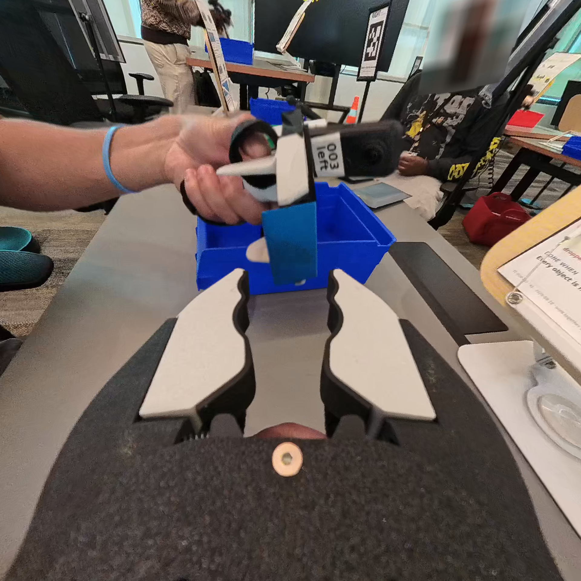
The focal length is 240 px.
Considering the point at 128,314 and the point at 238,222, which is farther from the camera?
the point at 128,314

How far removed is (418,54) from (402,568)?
6181mm

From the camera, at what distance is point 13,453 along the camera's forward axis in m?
0.221

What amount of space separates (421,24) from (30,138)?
5.968 m

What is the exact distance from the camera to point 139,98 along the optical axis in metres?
1.158

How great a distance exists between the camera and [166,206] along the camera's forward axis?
55.6 cm

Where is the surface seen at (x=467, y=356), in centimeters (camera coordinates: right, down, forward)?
(25.5, 9.5, 35.2)

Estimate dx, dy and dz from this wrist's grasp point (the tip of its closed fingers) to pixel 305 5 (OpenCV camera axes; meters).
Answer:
(0.101, -1.853, 1.453)

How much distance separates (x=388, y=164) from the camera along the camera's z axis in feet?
0.747

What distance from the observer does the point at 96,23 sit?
118.4cm

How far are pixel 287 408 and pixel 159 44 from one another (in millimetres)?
2284

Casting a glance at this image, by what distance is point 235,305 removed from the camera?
98 mm

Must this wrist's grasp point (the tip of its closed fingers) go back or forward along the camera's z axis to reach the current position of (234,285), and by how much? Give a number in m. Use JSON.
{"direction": "back", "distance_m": 0.033}

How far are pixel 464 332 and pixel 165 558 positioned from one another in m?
0.461

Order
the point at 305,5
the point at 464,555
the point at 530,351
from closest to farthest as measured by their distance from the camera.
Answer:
the point at 464,555
the point at 530,351
the point at 305,5

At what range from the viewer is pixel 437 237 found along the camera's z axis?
0.600 meters

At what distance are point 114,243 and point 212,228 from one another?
6.87 inches

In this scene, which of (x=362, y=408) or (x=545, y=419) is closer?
(x=362, y=408)

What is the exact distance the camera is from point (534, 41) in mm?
622

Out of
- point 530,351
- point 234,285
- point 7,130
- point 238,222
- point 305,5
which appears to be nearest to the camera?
point 234,285

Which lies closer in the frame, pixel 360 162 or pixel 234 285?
pixel 234 285

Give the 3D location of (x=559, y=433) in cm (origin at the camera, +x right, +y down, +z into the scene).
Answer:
(31.1, 16.5, 28.2)

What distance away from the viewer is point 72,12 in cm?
164.6

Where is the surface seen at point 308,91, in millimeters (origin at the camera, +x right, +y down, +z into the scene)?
(276, -2991, 3670)

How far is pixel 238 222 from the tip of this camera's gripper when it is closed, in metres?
0.112

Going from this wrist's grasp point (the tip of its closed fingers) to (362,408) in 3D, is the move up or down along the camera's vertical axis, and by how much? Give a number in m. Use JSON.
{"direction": "down", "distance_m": 0.041}

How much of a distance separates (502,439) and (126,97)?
167.3cm
